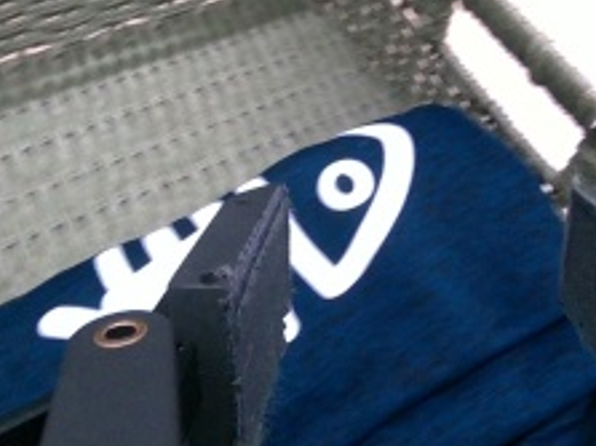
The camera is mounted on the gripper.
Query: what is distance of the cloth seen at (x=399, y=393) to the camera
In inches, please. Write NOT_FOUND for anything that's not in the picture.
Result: 7.7 in
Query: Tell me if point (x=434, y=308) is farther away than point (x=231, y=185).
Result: no
